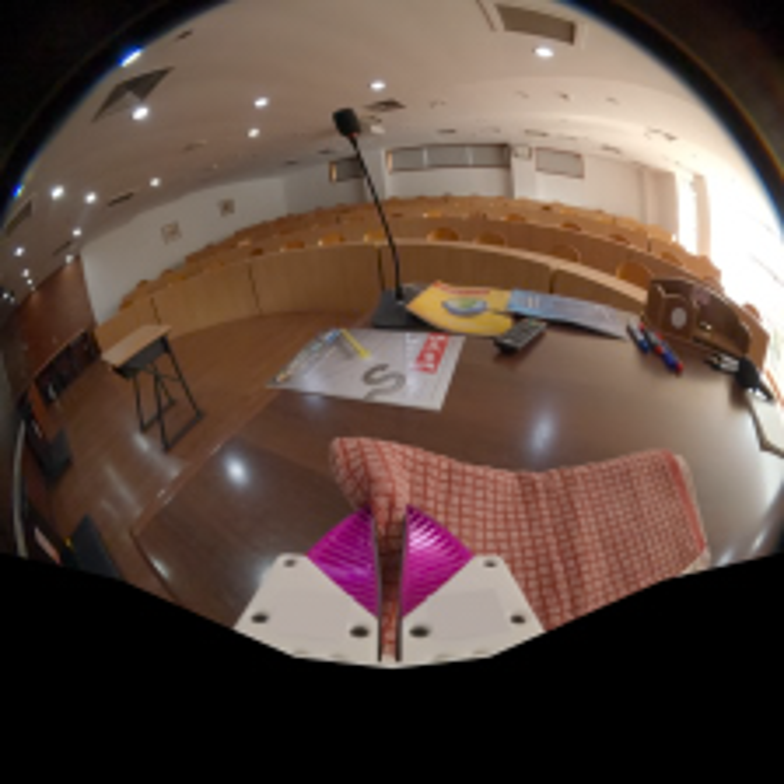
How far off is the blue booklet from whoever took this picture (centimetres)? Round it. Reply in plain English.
Estimated at 57 centimetres.
